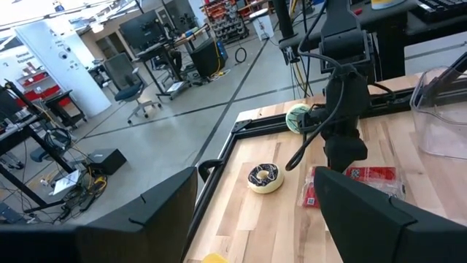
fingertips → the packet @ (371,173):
42.0 cm
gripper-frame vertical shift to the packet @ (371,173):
down by 16.7 cm
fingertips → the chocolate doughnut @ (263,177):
44.7 cm
